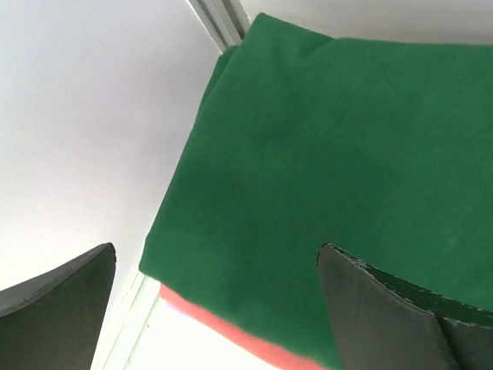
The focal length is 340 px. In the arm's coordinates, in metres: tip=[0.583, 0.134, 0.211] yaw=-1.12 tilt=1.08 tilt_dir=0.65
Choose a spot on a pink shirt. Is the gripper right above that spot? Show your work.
Pink shirt: pixel (260, 345)
Going straight down, the gripper lands at: (266, 257)
Gap right in the picture ~ -0.007 m
Gap up in the picture ~ -0.062 m
Picture right, in the arm's axes = (cos(yaw), sin(yaw)) = (cos(-1.12), sin(-1.12)) = (0.436, -0.900)
Picture up, in the arm's axes = (-sin(yaw), cos(yaw)) = (0.900, 0.436)
Move = gap right * picture right + gap up * picture up = -0.007 * (0.436, -0.900) + (-0.062) * (0.900, 0.436) = (-0.059, -0.021) m
Target = tip + move = (0.583, 0.134) + (-0.059, -0.021) = (0.524, 0.113) m
Length of the move = sqrt((-0.059)**2 + (-0.021)**2) = 0.063 m
Lined up (within 0.02 m)? 0.063 >= 0.02, so no
